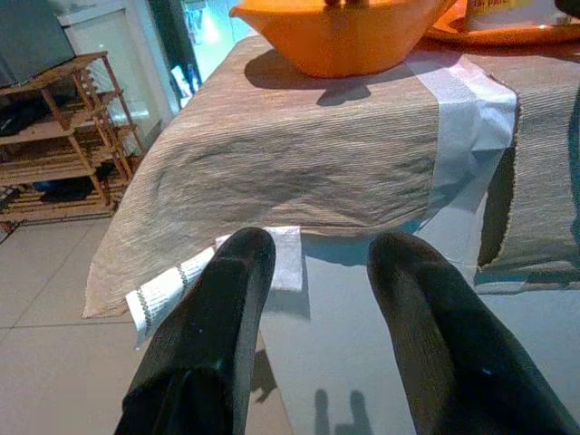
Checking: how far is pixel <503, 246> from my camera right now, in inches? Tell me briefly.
From the lens, pixel <503, 246> is about 10.9 in away.
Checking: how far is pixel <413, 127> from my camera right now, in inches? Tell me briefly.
From the lens, pixel <413, 127> is about 9.1 in away.
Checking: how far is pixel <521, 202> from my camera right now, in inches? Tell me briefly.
From the lens, pixel <521, 202> is about 9.9 in away.
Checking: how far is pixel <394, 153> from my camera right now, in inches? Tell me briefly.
From the lens, pixel <394, 153> is about 9.4 in away.
